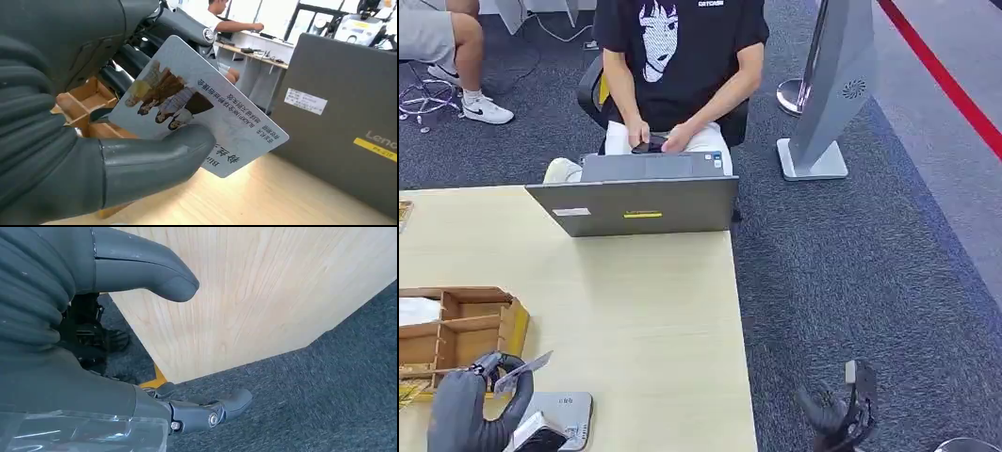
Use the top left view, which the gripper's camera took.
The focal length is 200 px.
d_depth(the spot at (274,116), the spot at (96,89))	60 millimeters
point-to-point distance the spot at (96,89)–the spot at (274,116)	328 millimeters
